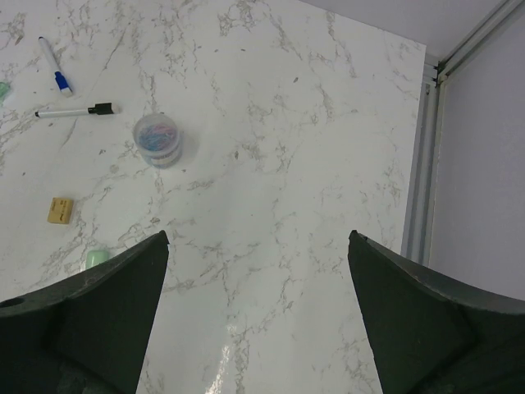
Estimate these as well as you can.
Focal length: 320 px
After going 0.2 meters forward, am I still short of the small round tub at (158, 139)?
Yes

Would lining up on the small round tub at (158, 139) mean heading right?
No

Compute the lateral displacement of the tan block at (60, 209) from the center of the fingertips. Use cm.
Left by 25.7 centimeters

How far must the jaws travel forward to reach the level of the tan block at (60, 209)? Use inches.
7.0 inches

